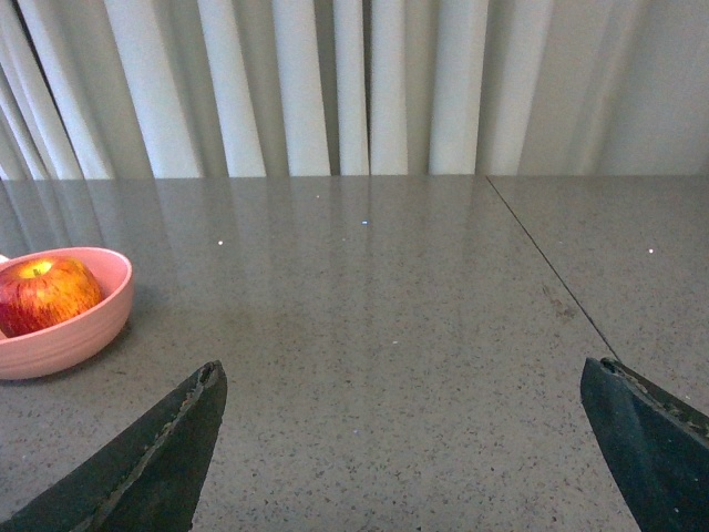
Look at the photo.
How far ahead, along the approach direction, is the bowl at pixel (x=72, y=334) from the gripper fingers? 166 mm
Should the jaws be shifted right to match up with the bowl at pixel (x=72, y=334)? no
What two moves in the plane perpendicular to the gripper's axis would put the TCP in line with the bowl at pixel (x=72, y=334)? left by 206 mm, down by 122 mm
